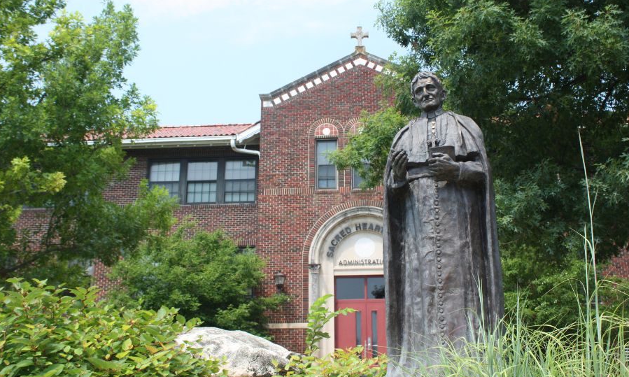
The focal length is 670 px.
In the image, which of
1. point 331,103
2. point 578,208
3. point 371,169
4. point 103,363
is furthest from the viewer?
point 331,103

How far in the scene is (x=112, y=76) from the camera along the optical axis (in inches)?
518

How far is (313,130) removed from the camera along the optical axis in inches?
920

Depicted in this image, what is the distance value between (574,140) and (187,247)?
1257 centimetres

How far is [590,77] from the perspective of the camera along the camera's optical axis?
34.5ft

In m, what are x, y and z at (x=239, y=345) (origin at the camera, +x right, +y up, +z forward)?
(-0.92, -1.93, 8.28)

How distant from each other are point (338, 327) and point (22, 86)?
1262 centimetres

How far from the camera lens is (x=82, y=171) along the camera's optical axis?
12352mm

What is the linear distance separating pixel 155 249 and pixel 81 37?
28.9ft

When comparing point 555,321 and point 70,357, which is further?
point 555,321

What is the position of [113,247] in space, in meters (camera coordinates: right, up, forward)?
(-3.97, -1.18, 13.37)

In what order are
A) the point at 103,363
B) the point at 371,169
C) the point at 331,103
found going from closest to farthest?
the point at 103,363
the point at 371,169
the point at 331,103

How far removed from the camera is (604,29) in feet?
31.4

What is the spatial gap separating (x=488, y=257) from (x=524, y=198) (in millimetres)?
5836

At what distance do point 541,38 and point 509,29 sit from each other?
0.69 metres

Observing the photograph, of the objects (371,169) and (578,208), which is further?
(371,169)

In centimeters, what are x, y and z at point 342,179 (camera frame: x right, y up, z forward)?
(95, 31, 2262)

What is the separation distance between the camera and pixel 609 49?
31.8 ft

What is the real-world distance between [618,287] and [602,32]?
26.2 feet

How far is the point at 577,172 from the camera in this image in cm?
1113

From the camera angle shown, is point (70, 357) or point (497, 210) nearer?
point (70, 357)

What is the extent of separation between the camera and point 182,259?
66.9ft

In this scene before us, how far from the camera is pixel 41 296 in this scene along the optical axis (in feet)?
17.6
